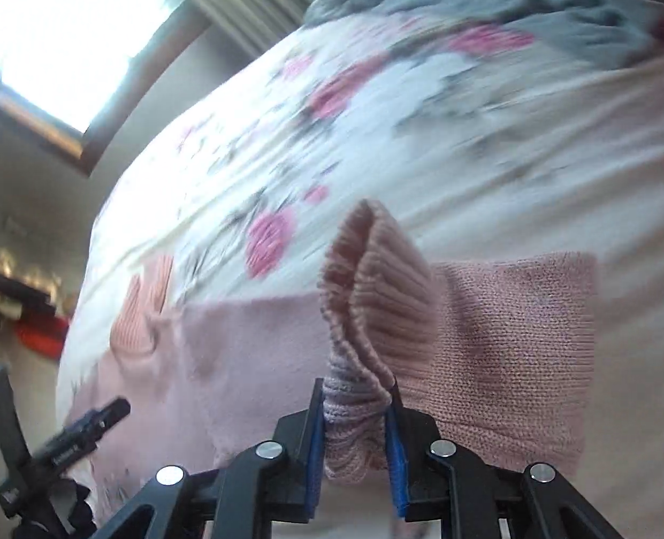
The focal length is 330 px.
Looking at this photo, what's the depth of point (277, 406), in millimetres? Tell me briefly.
The distance from the camera to point (277, 406) is 235 mm.

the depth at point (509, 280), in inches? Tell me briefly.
Point (509, 280) has a depth from the camera of 5.9 in.

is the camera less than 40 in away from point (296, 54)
yes

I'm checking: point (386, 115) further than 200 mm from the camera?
yes

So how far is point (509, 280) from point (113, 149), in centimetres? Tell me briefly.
The real-world distance between point (509, 280) and point (113, 149) is approximately 216.4 cm.

